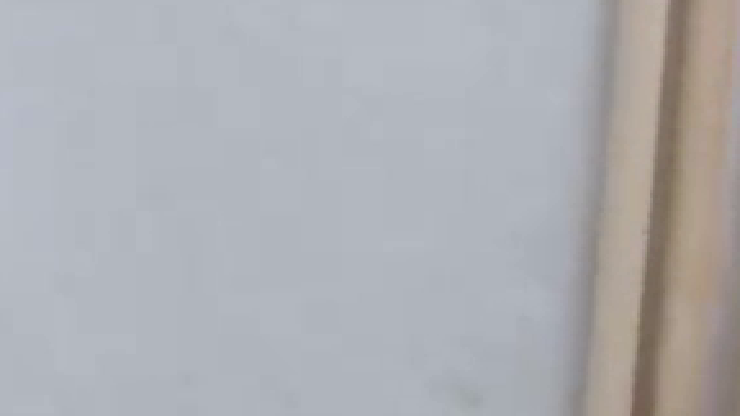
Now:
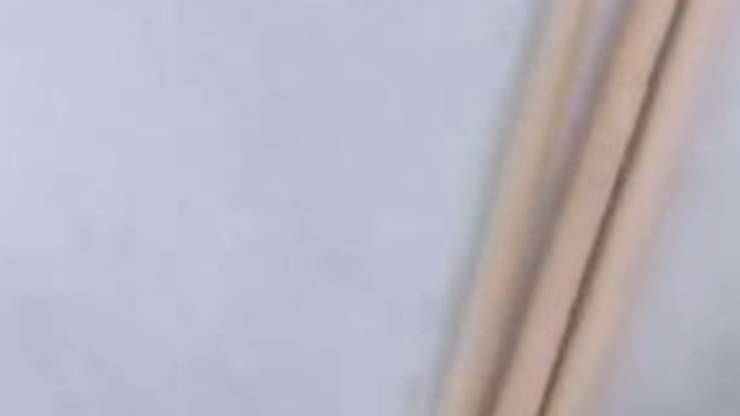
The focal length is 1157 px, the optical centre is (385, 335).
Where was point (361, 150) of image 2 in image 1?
[280, 253]
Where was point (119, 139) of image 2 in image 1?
[22, 254]
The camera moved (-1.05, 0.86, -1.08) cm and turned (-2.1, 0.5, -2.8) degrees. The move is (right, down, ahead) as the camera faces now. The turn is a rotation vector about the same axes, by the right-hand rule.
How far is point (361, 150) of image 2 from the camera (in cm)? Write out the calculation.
Same point in image 1: (280, 253)
Lens distortion: small
Corrected for the turn = (280, 253) rotated by (2.1, -0.5, 2.8) degrees = (275, 205)
Parallax in x = 275 − 361 = -86 px
Pixels from centre = 275 − 385 = -110 px
Depth = (focal length × move right − pixels from centre × move ahead) ÷ parallax = (1157 × (-1.05) − (-110) × (-1.08)) ÷ (-86) = (-1214.85 − 118.8) ÷ (-86) = -1333.65 ÷ (-86) = 15.5 cm
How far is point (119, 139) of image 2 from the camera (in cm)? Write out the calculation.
Same point in image 1: (22, 254)
Lens distortion: small
Corrected for the turn = (22, 254) rotated by (2.1, -0.5, 2.8) degrees = (15, 193)
Parallax in x = 15 − 119 = -104 px
Pixels from centre = 15 − 385 = -370 px
Depth = (focal length × move right − pixels from centre × move ahead) ÷ parallax = (1157 × (-1.05) − (-370) × (-1.08)) ÷ (-104) = (-1214.85 − 399.6) ÷ (-104) = -1614.45 ÷ (-104) = 15.5 cm
